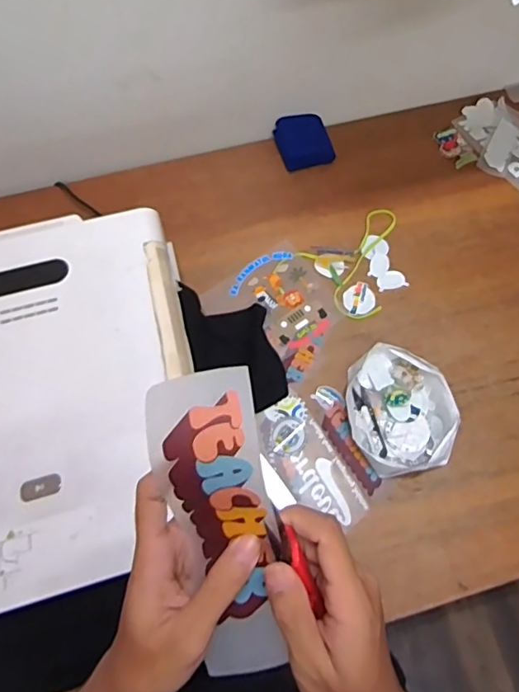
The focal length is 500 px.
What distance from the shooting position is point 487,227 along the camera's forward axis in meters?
0.964

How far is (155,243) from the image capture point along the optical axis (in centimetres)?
78.6

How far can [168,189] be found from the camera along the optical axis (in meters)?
1.023

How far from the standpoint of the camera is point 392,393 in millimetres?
838

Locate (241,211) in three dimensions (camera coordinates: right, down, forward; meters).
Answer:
(-0.036, -0.276, 0.999)

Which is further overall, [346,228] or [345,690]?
[346,228]

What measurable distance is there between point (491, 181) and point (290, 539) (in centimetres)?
93.8

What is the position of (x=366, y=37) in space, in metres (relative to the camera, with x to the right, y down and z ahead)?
(0.215, -0.617, 0.925)

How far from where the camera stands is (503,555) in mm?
776

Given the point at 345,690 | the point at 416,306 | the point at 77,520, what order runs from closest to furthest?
the point at 345,690, the point at 77,520, the point at 416,306

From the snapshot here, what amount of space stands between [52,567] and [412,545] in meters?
0.492

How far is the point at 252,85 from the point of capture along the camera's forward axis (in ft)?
3.179

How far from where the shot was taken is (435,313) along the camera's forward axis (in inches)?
35.70

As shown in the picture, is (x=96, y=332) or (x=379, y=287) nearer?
(x=96, y=332)

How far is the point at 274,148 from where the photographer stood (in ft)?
3.483

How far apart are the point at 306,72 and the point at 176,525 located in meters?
0.941

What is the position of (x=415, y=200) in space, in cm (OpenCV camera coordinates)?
(32.0, -29.9, 98.9)

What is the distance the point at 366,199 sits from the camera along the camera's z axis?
3.272 feet

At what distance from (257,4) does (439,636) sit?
1.597 m

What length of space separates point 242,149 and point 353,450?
0.673 meters

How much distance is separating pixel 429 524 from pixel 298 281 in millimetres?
454

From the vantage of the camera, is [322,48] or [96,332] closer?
[96,332]

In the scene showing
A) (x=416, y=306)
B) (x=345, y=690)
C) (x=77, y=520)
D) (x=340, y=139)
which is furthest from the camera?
(x=340, y=139)
